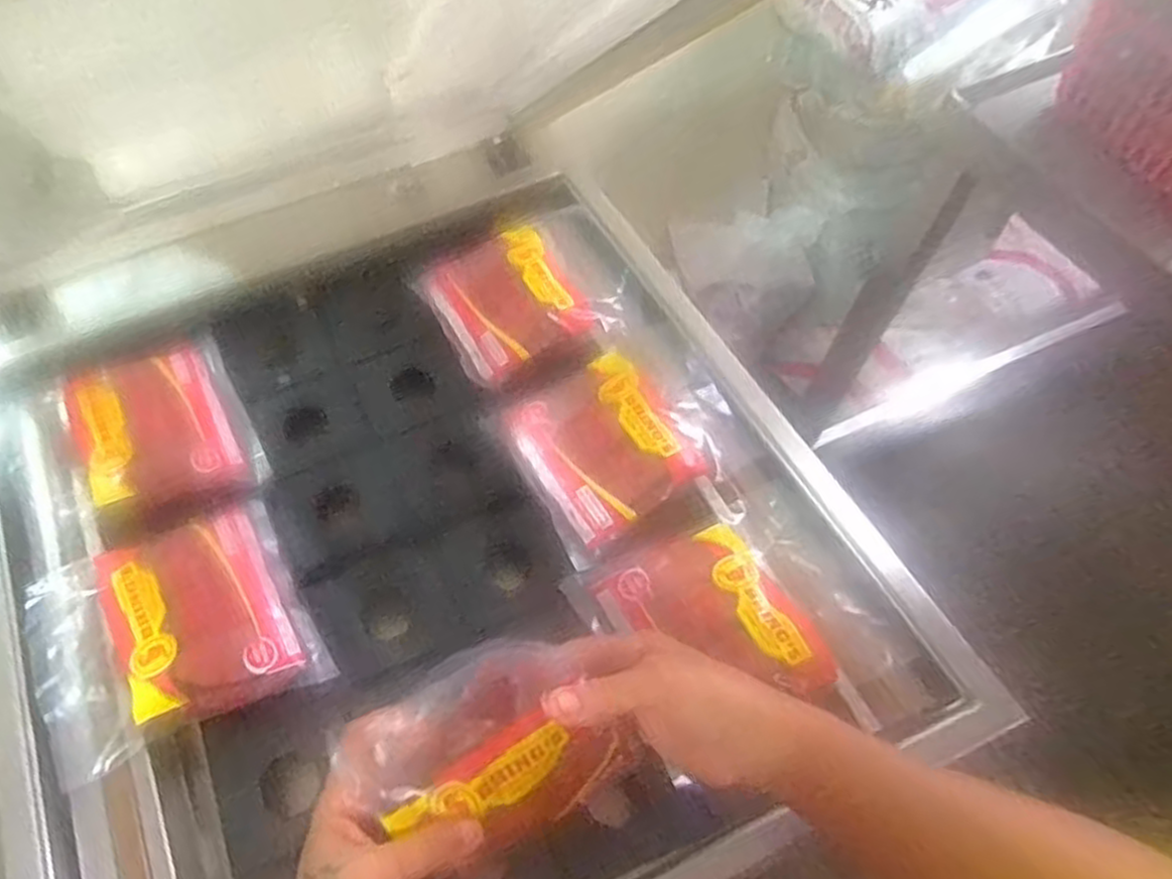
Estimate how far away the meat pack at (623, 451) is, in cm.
56.5
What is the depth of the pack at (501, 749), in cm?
39.6
